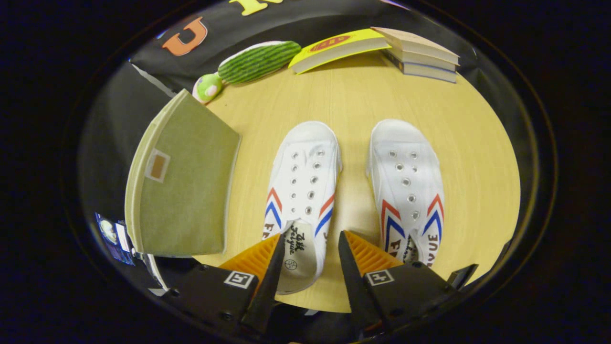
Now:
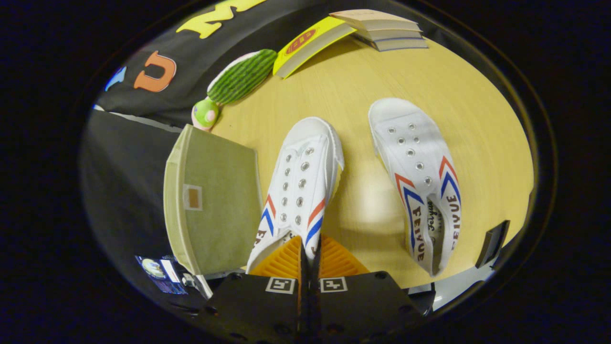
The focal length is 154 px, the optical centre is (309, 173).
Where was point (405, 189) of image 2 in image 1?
[389, 218]
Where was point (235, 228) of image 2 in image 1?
[191, 212]
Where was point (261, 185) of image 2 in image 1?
[235, 172]
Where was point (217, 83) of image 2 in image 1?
[231, 61]
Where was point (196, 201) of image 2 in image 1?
[160, 171]
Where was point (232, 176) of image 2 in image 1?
[206, 155]
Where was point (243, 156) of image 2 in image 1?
[226, 138]
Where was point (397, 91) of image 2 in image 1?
[406, 115]
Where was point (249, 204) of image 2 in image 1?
[215, 190]
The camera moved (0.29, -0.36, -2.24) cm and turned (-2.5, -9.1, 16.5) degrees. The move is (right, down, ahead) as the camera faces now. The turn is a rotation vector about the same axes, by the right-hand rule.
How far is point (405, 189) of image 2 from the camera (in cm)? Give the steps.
In image 1: (389, 218)
Lens distortion: too large to triangulate
Depth by eye ≈ 12.9 cm
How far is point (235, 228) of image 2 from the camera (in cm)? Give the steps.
In image 1: (191, 212)
Lens distortion: too large to triangulate
Depth by eye ≈ 21.0 cm
